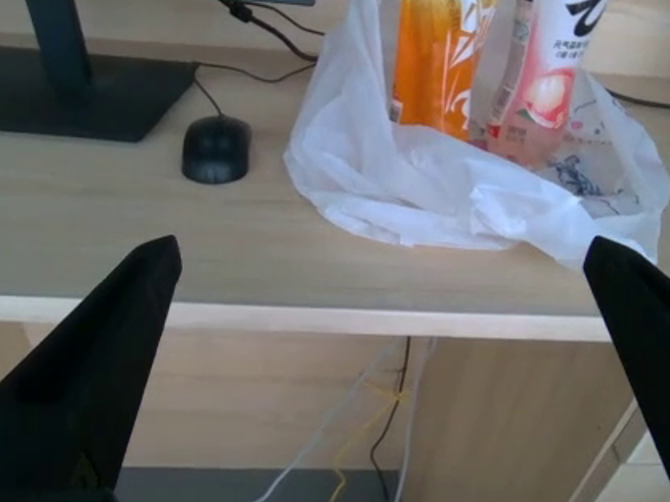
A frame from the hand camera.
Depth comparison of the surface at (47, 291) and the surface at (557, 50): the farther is the surface at (557, 50).
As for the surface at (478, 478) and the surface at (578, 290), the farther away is the surface at (478, 478).
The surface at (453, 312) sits 0.295 m from the camera.
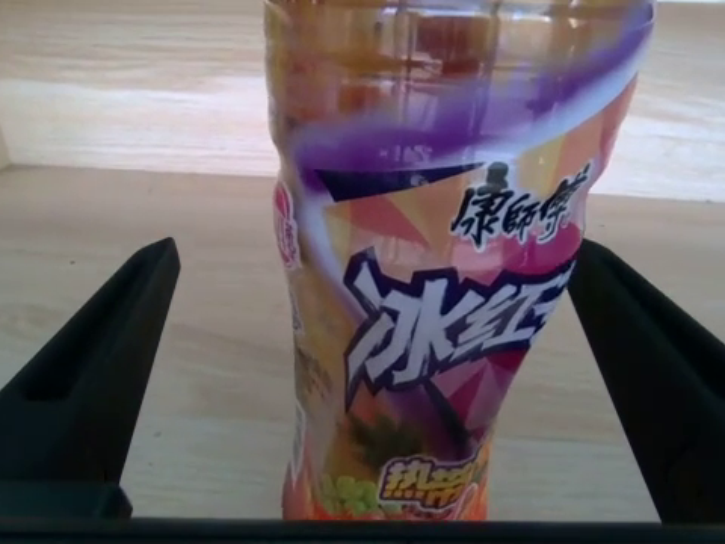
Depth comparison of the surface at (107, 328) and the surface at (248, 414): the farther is the surface at (248, 414).
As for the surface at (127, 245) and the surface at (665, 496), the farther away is the surface at (127, 245).
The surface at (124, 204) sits 0.366 m from the camera.
